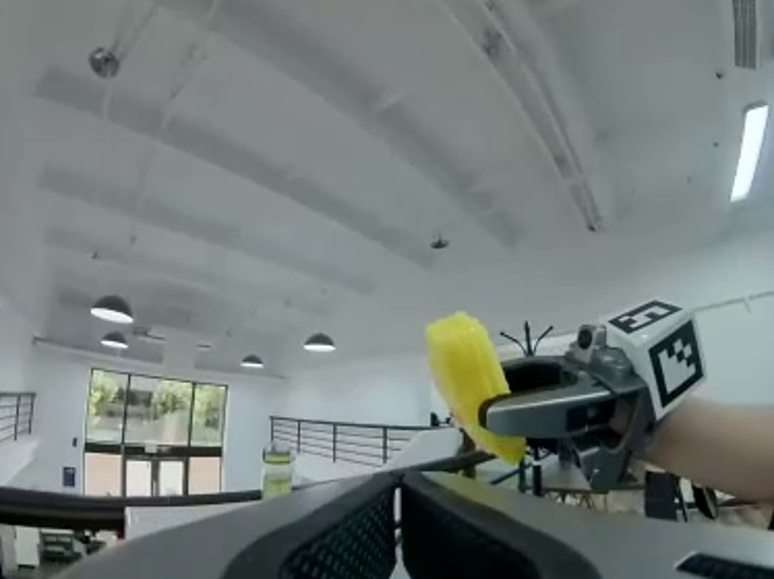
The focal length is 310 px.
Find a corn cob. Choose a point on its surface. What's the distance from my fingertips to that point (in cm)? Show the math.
Where the fingertips would meet: pixel (412, 462), depth ≈ 11.0 cm
Corn cob: pixel (462, 379), depth ≈ 21.2 cm
Forward = object depth - fingertip depth = 21.2 - 11.0 = 10.2 cm
Right of the fingertips ≈ 4.1 cm
Down from the fingertips ≈ -1.1 cm
Distance = √(forward² + right² + down²) = √(10.2² + 4.1² + (-1.1)²) = 11.0 cm
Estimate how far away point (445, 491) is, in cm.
9.4
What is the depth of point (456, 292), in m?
5.002
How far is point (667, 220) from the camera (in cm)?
302.5
